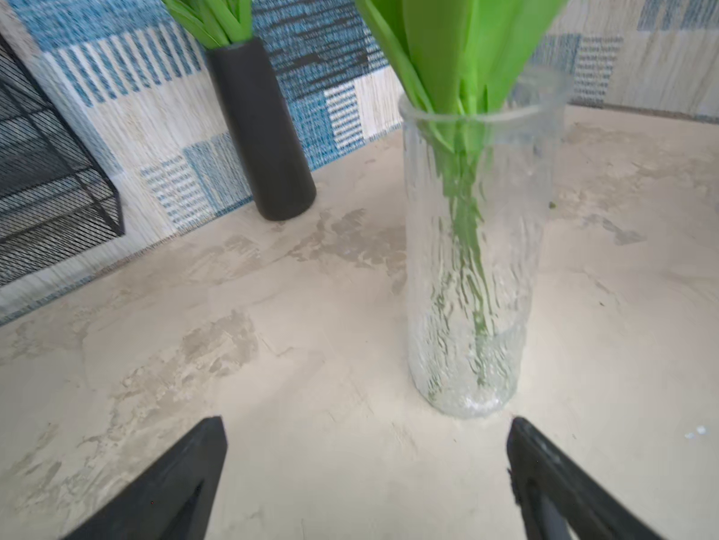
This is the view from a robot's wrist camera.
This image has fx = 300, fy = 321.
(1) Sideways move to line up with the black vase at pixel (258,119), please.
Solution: 5.0 inches to the left
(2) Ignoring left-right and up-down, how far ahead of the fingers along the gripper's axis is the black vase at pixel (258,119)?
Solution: approx. 14.0 inches
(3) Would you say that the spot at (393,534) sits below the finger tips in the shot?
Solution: yes
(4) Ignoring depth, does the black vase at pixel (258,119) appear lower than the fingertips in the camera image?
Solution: no
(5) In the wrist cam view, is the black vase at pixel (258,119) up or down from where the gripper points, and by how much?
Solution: 2.6 inches up
